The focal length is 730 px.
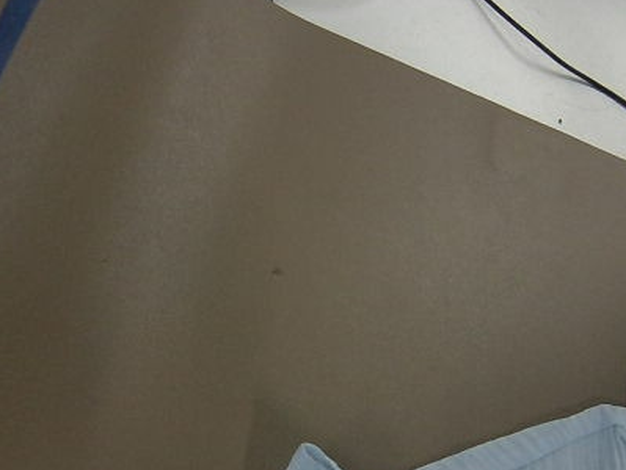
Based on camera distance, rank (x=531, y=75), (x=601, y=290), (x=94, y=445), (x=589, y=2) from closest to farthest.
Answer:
(x=94, y=445) < (x=601, y=290) < (x=531, y=75) < (x=589, y=2)

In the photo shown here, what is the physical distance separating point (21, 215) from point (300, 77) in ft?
0.410

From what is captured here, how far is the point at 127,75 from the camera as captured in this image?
0.945 ft

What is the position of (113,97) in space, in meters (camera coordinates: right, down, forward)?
(-0.075, -0.051, 0.283)

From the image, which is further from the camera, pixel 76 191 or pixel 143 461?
pixel 76 191

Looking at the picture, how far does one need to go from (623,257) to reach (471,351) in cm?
9.8

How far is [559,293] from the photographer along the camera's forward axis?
0.313 meters

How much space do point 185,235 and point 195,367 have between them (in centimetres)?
4.9

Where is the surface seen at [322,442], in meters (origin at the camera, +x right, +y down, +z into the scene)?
(0.003, 0.074, 0.259)

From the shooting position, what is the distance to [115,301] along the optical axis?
0.255 m

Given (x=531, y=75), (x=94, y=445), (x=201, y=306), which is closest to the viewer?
(x=94, y=445)

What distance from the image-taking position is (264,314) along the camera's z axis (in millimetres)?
269

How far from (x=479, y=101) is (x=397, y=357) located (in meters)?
0.133

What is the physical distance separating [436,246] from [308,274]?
5.9 cm

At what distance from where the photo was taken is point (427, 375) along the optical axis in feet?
0.919

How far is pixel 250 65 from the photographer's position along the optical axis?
1.008 ft

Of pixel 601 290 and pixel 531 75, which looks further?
pixel 531 75

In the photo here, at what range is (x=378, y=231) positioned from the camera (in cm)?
29.7

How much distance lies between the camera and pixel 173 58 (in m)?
0.297

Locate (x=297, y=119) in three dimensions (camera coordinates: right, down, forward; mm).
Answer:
(-6, -48, 305)

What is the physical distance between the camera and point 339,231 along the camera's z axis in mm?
292

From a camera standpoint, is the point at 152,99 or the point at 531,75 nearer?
the point at 152,99

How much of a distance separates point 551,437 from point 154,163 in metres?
0.188
